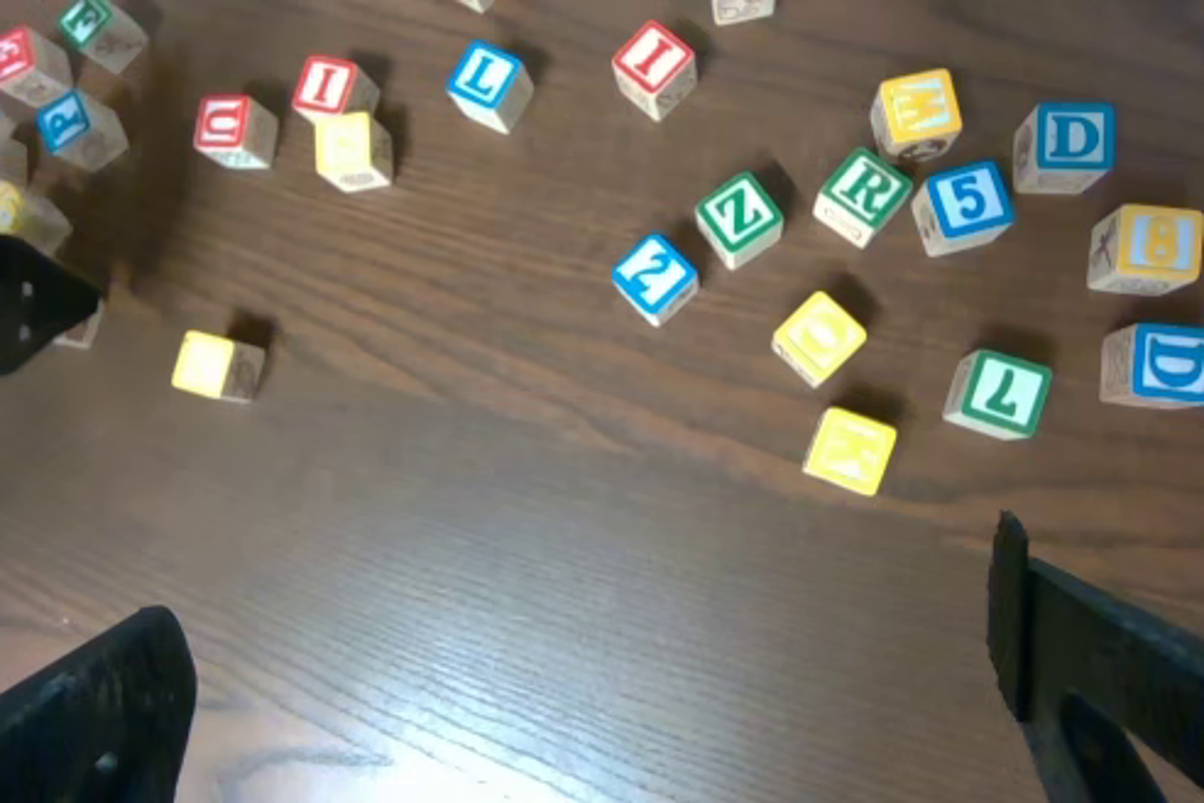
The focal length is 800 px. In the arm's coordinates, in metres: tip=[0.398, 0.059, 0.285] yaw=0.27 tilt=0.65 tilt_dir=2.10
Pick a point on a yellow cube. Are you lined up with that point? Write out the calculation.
Yellow cube: pixel (852, 446)
Where the gripper would land, going straight down: (685, 550)
Offset right in the picture ≈ 0.074 m
Offset up in the picture ≈ 0.046 m
Picture right, in the arm's axes = (cos(yaw), sin(yaw)) = (cos(0.27), sin(0.27)) = (0.964, 0.267)
Picture up, in the arm's axes = (-sin(yaw), cos(yaw)) = (-0.267, 0.964)
Move = offset right * picture right + offset up * picture up = 0.074 * (0.964, 0.267) + 0.046 * (-0.267, 0.964) = (0.059, 0.064) m
New position = tip + move = (0.398, 0.059) + (0.059, 0.064) = (0.457, 0.123) m
Length of the move = sqrt(0.059^2 + 0.064^2) = 0.087 m
Lined up (within 0.02 m)? 0.087 >= 0.02, so no
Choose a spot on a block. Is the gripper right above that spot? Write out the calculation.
Block: pixel (1146, 238)
Where the gripper would land, going straight down: (685, 550)
Offset right in the picture ≈ 0.197 m
Offset up in the picture ≈ 0.129 m
Picture right, in the arm's axes = (cos(yaw), sin(yaw)) = (cos(0.27), sin(0.27)) = (0.964, 0.267)
Picture up, in the arm's axes = (-sin(yaw), cos(yaw)) = (-0.267, 0.964)
Move = offset right * picture right + offset up * picture up = 0.197 * (0.964, 0.267) + 0.129 * (-0.267, 0.964) = (0.155, 0.177) m
New position = tip + move = (0.398, 0.059) + (0.155, 0.177) = (0.553, 0.236) m
Length of the move = sqrt(0.155^2 + 0.177^2) = 0.235 m
Lined up (within 0.02 m)? 0.235 >= 0.02, so no
